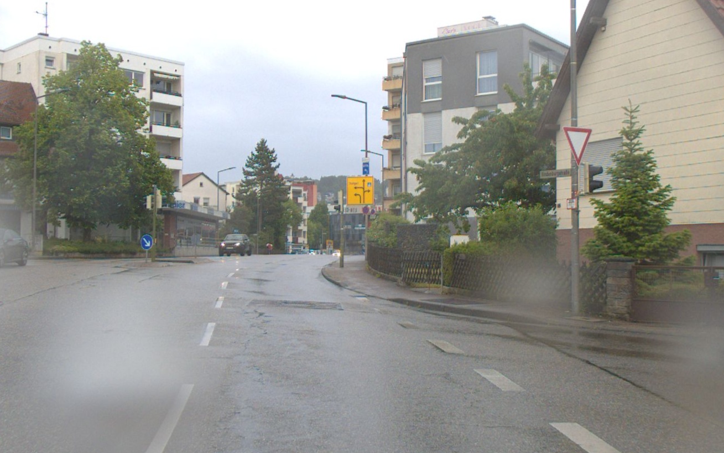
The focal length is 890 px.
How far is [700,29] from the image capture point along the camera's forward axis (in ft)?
67.2

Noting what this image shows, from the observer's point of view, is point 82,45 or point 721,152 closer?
point 721,152

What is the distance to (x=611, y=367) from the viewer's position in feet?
35.0

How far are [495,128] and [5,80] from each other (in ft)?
197

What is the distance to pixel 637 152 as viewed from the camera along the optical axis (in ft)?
73.1

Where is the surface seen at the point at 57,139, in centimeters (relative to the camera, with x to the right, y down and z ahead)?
(-2011, -544, 5808)

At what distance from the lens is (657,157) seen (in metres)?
21.6

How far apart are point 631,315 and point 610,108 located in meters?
7.72

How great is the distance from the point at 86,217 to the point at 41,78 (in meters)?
17.2

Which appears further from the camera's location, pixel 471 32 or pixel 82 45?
pixel 82 45

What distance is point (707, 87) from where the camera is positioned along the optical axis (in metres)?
20.3

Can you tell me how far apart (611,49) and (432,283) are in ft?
25.6

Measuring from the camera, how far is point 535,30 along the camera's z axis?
48950mm

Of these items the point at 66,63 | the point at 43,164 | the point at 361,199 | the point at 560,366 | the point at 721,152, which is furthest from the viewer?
the point at 66,63

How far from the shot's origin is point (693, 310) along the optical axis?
53.2 ft

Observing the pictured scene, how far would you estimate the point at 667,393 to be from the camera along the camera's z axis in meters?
8.99

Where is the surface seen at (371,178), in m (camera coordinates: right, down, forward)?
(0.50, -2.50, 48.69)

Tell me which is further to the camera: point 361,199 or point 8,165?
point 8,165

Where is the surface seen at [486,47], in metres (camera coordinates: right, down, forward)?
(6.74, -9.22, 48.78)

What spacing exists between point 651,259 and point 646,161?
205 centimetres

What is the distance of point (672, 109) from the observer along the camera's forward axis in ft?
69.6

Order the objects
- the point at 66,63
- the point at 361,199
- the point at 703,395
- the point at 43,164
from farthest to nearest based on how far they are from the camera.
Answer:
the point at 66,63
the point at 43,164
the point at 361,199
the point at 703,395

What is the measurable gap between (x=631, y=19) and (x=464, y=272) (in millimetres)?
7392
